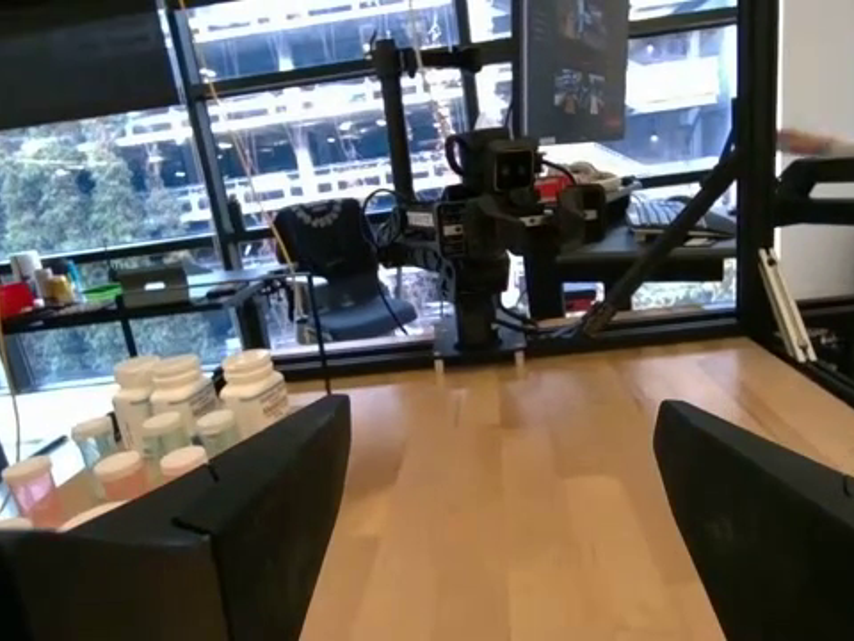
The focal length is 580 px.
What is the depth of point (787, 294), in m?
0.687
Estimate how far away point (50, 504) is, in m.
0.391
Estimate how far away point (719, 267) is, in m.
1.003
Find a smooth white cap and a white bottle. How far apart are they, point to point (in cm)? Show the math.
Smooth white cap: pixel (24, 472), depth ≈ 38.0 cm
White bottle: pixel (257, 399), depth ≈ 48.7 cm
Offset in the image plane ≈ 12.5 cm
Depth offset = 48.7 - 38.0 = 10.7 cm
Total distance = √(offset in the image plane² + depth offset²) = √(12.5² + 10.7²) = 16.5 cm
